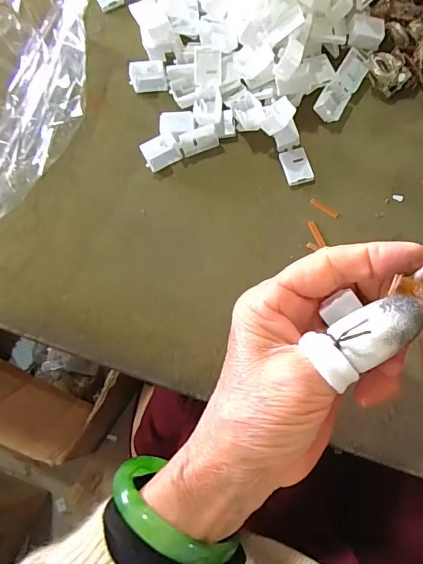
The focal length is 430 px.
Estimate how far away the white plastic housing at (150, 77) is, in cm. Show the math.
Edge pixels: (128, 77), (166, 77)
True size ≈ 2.9 cm
Size in the image = 166 − 128 = 38 px
Distance = focal length × true size / size in the image = 430 × 2.9 / 38 = 32.8 cm
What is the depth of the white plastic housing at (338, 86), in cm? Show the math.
Edge pixels: (362, 54), (321, 120)
True size ≈ 5.8 cm
Size in the image = √((362 − 321)² + (120 − 54)²) = 78 px
Distance = focal length × true size / size in the image = 430 × 5.8 / 78 = 32.0 cm
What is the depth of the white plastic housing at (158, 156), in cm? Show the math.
Edge pixels: (144, 160), (177, 144)
True size ≈ 2.7 cm
Size in the image = √((177 − 144)² + (160 − 144)²) = 37 px
Distance = focal length × true size / size in the image = 430 × 2.7 / 37 = 31.4 cm
